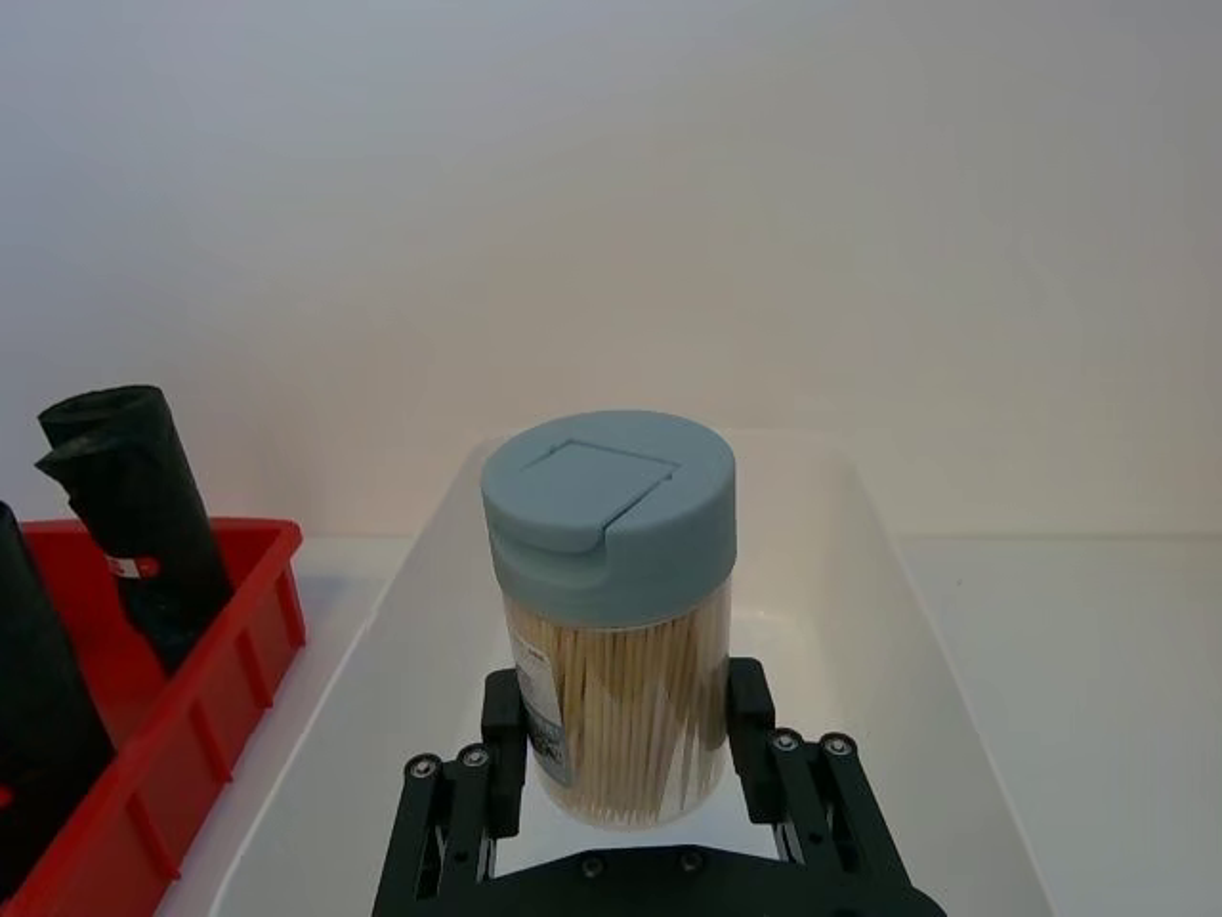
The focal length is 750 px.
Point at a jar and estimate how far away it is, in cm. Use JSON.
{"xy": [608, 505], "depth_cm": 11.5}
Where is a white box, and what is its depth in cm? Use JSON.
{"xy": [829, 612], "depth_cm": 36.5}
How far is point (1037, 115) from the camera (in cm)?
38.3
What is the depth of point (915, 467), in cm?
48.1
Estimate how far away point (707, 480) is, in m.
0.120
